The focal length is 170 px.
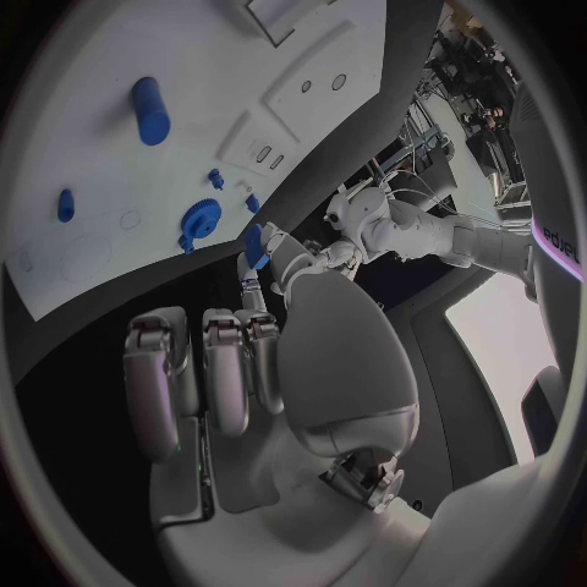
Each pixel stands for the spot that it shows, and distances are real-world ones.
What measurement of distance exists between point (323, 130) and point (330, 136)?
0.05 m

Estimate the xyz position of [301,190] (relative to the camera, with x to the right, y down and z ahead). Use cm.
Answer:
(3.2, -22.1, 40.5)

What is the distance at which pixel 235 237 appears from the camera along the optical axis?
372 mm

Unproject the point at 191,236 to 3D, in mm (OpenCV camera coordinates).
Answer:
(-144, -67, 211)

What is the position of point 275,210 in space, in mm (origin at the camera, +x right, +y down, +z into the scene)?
(-37, -179, 423)

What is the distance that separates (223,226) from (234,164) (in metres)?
0.14

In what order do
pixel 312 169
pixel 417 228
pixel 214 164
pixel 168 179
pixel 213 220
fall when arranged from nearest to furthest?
pixel 168 179 → pixel 214 164 → pixel 213 220 → pixel 417 228 → pixel 312 169

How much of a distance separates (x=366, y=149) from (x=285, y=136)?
0.38 meters

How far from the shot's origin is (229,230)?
1.041ft

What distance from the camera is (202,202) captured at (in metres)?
0.18

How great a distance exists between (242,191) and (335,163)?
0.29 m

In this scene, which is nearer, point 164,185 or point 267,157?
point 164,185

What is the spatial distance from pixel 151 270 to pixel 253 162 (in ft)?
0.71

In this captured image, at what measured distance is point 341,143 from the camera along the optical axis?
0.30 meters

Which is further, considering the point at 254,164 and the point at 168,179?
the point at 254,164

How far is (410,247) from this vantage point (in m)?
0.27

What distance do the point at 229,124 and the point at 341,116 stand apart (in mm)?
194

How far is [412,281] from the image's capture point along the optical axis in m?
2.81

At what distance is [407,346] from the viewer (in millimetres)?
1932

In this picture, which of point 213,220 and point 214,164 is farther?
point 213,220

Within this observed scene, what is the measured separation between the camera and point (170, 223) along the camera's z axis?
0.17 metres

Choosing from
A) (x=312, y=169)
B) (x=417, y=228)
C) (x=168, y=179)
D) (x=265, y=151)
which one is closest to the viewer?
(x=168, y=179)

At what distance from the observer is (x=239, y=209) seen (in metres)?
0.28
